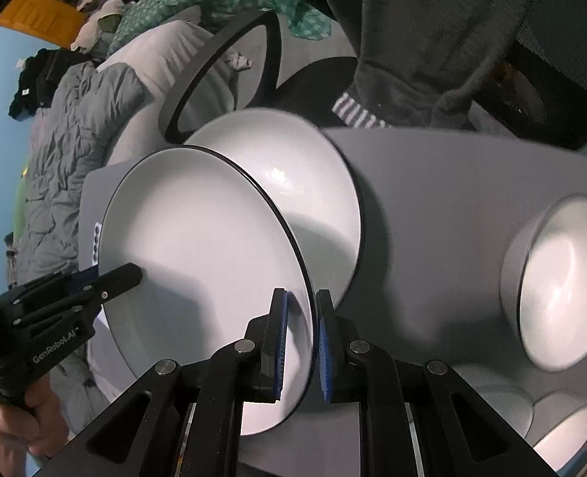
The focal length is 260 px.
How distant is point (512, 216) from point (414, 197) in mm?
77

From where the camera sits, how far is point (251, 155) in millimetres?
177

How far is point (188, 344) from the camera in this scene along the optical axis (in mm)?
156

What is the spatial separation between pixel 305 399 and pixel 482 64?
38.5 cm

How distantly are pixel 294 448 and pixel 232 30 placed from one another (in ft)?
1.722

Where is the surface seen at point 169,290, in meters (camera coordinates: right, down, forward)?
(-0.085, 0.036, 0.161)

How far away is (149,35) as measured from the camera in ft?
2.047

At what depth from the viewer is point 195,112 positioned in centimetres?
78.1

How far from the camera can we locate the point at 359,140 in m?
0.167

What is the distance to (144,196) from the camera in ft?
0.472

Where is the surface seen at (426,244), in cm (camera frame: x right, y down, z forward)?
(8.7, 0.4, 15.3)

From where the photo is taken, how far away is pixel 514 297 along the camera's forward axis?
125mm

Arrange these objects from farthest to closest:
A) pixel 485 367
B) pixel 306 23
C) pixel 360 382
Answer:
pixel 306 23, pixel 485 367, pixel 360 382

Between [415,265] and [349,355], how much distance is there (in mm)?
104

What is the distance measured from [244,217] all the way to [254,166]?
63mm

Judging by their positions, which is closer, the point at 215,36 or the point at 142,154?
the point at 215,36

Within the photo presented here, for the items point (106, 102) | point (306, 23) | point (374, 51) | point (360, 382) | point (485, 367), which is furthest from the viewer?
point (306, 23)

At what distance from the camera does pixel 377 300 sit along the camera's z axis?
0.165m

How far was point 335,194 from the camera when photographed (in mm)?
157

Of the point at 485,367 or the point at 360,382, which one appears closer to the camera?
the point at 360,382

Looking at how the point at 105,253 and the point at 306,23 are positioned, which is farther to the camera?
the point at 306,23

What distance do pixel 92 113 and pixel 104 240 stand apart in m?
0.717

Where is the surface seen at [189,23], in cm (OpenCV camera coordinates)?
(-40.6, -82.3, 67.6)
